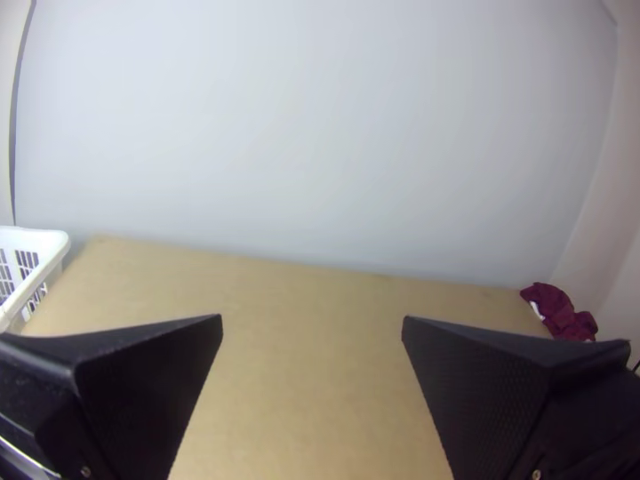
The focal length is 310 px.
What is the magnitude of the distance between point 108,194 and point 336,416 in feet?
2.113

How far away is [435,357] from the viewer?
84 millimetres

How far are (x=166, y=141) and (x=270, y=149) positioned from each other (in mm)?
223

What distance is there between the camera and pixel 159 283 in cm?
42.7

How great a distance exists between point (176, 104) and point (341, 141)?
35.8 centimetres

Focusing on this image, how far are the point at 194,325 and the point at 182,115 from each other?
59.2 cm

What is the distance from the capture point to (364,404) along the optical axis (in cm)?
33.1

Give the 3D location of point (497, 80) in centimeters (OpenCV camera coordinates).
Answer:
(45.9, -41.2, 61.6)

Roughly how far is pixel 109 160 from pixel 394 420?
714mm

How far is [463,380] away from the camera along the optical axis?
0.224ft

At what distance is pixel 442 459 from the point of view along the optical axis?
26.5 cm

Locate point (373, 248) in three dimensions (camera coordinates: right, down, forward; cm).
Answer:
(13.5, 2.1, 76.4)

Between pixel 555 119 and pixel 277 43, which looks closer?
pixel 277 43

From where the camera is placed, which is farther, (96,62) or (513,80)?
(513,80)

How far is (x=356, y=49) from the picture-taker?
1.788 feet

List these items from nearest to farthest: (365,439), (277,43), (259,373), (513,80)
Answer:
1. (365,439)
2. (259,373)
3. (277,43)
4. (513,80)

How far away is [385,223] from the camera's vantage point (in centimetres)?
74.0

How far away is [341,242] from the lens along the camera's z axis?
0.740 m

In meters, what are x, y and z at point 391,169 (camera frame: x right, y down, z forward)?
(0.165, -0.162, 0.679)

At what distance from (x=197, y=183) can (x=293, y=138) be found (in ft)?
0.738

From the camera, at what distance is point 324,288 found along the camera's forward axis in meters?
0.550

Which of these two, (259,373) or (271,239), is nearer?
(259,373)

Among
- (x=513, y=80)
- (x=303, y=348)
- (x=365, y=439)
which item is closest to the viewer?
(x=365, y=439)
